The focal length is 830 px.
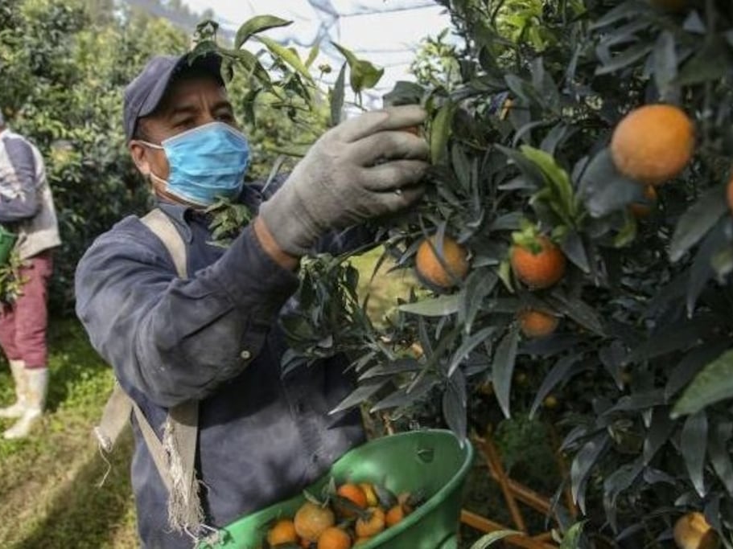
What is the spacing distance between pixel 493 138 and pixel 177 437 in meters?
0.85

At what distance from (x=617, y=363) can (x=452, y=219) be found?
9.3 inches

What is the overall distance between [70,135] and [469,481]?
3.54 m

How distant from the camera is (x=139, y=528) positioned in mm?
1689

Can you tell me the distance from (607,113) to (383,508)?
0.86m

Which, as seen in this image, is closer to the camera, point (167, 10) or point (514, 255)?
point (514, 255)

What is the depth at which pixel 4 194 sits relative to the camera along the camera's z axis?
4.08m

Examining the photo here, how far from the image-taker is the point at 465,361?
110 cm

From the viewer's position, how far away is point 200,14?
526 inches

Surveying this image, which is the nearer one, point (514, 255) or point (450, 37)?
point (514, 255)

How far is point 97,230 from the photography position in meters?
5.84

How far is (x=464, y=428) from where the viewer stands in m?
0.96

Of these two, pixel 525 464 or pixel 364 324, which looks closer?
pixel 364 324

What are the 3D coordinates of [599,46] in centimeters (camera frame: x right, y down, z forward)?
(20, -20, 70)

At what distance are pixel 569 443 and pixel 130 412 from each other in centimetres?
99

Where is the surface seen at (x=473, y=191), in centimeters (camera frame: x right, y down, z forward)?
(11, -9, 88)

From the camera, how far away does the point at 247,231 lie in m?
1.12

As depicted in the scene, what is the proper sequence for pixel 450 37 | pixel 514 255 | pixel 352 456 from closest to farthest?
pixel 514 255
pixel 352 456
pixel 450 37

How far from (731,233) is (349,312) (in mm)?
804

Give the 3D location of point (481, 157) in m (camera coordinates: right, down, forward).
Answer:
(0.13, -0.13, 0.92)

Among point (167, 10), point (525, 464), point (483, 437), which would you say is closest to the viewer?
point (483, 437)

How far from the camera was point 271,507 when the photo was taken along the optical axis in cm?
146

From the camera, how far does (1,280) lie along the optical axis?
434 cm
